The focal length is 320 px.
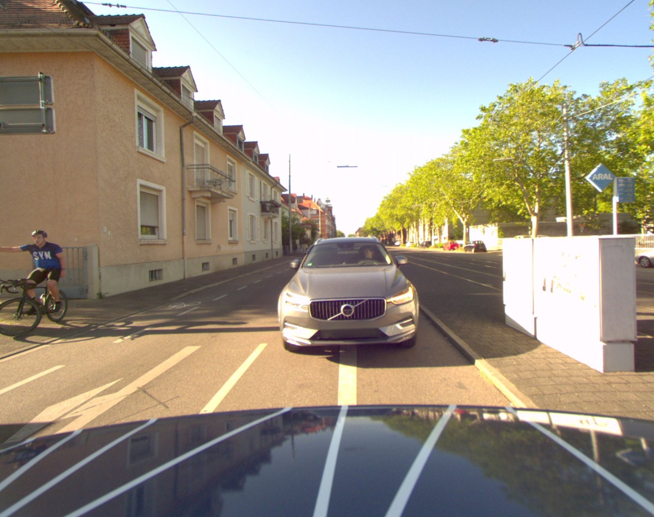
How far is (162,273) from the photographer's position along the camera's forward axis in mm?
12757

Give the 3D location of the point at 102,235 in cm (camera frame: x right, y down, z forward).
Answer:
(-662, -71, 985)

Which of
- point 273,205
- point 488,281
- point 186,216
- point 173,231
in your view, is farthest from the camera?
point 273,205

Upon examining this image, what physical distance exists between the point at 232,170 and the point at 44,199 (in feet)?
40.2

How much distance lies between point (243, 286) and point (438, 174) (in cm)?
3452

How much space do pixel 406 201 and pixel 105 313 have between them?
70.0 metres

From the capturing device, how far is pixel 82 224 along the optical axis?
9.65 m

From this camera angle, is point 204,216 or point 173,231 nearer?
point 173,231

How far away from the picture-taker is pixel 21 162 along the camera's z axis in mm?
9642

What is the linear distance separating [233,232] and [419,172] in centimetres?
4718

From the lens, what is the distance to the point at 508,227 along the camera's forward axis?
4201 cm

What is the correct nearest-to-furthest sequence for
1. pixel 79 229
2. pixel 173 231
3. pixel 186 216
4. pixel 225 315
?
1. pixel 225 315
2. pixel 79 229
3. pixel 173 231
4. pixel 186 216

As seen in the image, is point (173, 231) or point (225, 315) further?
point (173, 231)

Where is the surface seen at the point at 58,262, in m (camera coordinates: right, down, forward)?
(-5.48, 0.07, 6.90)

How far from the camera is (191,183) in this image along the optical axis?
49.2ft

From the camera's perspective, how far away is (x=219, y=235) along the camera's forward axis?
18332 millimetres

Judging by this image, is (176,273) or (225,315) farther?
(176,273)

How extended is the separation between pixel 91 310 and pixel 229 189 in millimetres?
9801

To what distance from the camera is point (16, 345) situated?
237 inches

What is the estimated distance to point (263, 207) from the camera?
89.4 feet

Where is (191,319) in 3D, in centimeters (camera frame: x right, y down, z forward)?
(-321, 143, 789)

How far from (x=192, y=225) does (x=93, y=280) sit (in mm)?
6079

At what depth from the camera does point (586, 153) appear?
24.8 meters
